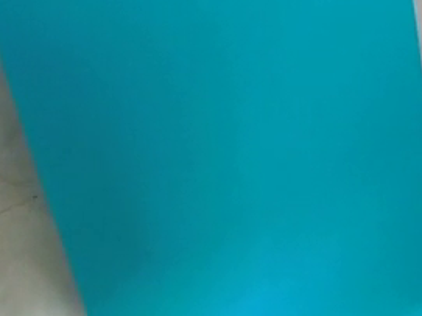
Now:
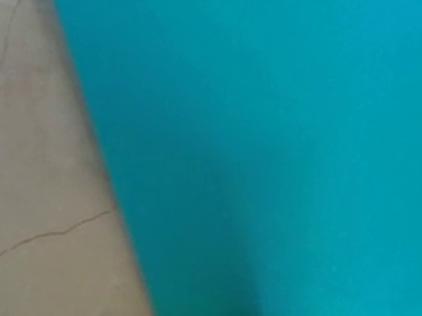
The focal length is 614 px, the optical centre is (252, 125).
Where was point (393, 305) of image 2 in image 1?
[251, 286]
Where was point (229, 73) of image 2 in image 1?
[106, 103]
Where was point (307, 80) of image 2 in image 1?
[170, 107]
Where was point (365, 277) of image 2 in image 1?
[225, 263]
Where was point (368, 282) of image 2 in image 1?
[228, 267]
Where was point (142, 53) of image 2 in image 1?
[35, 89]
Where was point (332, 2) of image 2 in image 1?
[189, 48]
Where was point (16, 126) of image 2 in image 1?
out of view
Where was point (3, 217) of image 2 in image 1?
out of view
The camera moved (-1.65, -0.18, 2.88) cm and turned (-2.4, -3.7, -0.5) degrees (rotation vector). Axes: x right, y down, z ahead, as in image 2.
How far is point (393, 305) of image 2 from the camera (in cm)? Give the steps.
Same point in image 1: (251, 286)
Lens distortion: small
Corrected for the turn = (251, 286) rotated by (2.4, 3.7, 0.5) degrees = (289, 259)
Shift in x = 289 - 393 = -104 px
Pixels from centre = 289 - 252 = 37 px
Depth = (focal length · move right - pixels from centre · move ahead) / shift = (614 · (-1.65) - 37 · 2.88) / (-104) = (-1013.1 - 106.56) / (-104) = -1119.66 / (-104) = 10.8 cm
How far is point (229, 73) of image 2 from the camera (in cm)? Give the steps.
Same point in image 1: (106, 103)
Lens distortion: small
Corrected for the turn = (106, 103) rotated by (2.4, 3.7, 0.5) degrees = (147, 77)
Shift in x = 147 - 229 = -82 px
Pixels from centre = 147 - 252 = -105 px
Depth = (focal length · move right - pixels from centre · move ahead) / shift = (614 · (-1.65) - (-105) · 2.88) / (-82) = (-1013.1 - (-302.4)) / (-82) = -710.7 / (-82) = 8.7 cm
